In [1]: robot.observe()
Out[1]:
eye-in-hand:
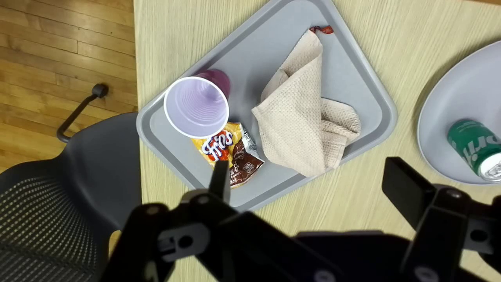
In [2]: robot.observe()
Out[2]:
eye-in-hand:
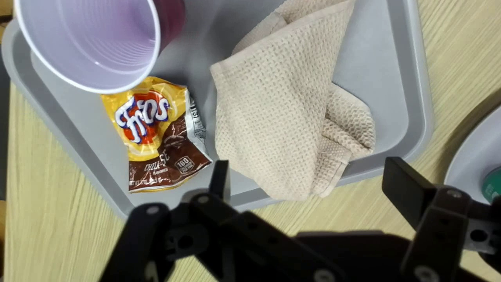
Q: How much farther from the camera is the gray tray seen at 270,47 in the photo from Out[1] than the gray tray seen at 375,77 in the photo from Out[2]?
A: 16.6 cm
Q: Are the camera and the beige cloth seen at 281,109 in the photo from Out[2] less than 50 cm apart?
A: Yes
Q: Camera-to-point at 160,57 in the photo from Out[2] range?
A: 30.9 cm
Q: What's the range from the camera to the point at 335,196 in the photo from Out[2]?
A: 37.6 cm
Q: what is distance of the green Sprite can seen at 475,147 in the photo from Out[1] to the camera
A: 42.8 cm
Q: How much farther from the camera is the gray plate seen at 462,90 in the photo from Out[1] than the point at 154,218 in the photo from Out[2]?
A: 36.6 cm
